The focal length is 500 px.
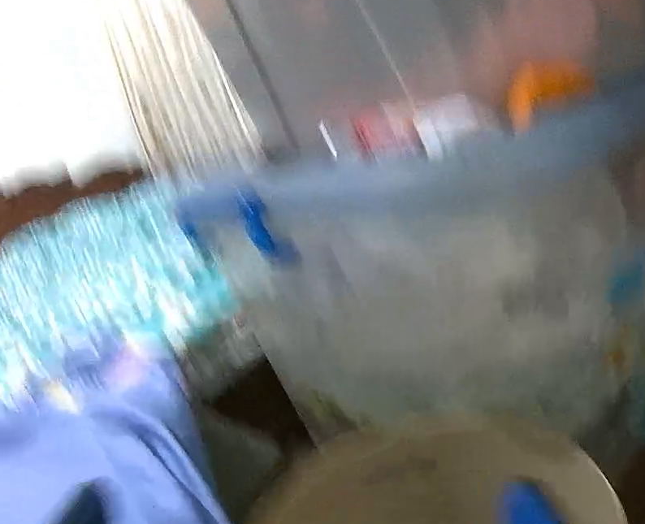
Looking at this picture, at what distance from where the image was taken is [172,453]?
0.363 m

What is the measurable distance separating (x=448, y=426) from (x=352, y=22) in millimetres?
289

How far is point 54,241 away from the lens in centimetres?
203.1

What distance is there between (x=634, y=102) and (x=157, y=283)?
92.0 cm

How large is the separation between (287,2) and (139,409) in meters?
0.382

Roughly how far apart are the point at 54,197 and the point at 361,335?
7.623ft

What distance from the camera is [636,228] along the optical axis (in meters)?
0.325

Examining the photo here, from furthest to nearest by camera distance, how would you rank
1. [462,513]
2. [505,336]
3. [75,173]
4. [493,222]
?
[75,173] → [462,513] → [505,336] → [493,222]

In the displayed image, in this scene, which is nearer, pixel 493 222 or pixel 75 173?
pixel 493 222

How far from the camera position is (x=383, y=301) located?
33.0 cm

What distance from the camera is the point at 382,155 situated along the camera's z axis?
263 millimetres

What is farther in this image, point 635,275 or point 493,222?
point 635,275

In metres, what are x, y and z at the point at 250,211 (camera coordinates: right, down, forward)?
(-0.046, -0.033, 0.321)

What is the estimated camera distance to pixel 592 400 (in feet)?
1.060

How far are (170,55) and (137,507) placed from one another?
1910 mm

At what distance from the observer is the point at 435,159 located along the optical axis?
0.768ft

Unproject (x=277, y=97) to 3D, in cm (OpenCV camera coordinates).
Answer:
(-4.0, -15.4, 44.8)

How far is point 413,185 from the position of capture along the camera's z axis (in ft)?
0.797

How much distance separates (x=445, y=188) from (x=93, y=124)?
2.567m

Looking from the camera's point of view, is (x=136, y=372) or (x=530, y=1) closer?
(x=530, y=1)

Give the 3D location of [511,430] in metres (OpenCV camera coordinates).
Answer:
(0.119, 0.101, 0.285)

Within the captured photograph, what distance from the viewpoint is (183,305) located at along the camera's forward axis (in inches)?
28.07

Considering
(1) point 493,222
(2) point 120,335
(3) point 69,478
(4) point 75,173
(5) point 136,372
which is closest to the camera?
(1) point 493,222
